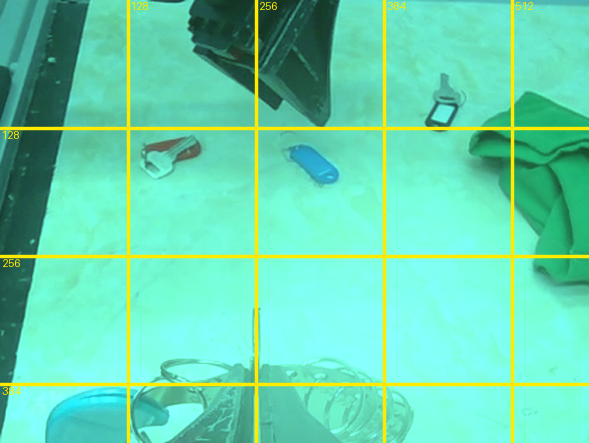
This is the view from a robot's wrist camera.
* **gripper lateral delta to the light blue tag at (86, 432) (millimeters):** 59 left
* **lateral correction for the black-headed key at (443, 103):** right
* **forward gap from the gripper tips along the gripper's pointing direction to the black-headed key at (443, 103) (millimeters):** 388
